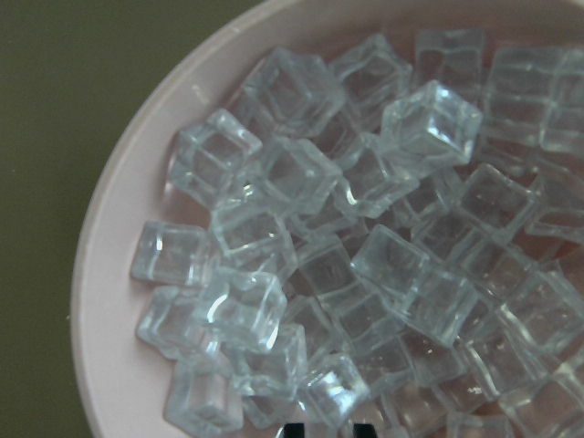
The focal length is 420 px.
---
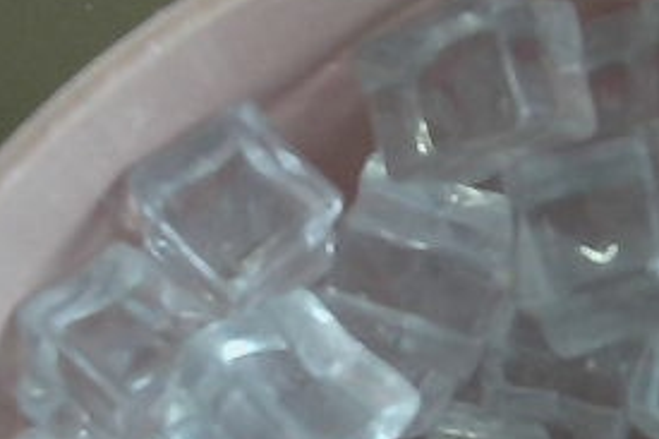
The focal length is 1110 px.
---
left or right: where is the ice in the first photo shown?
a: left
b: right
a
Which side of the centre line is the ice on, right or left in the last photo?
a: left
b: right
b
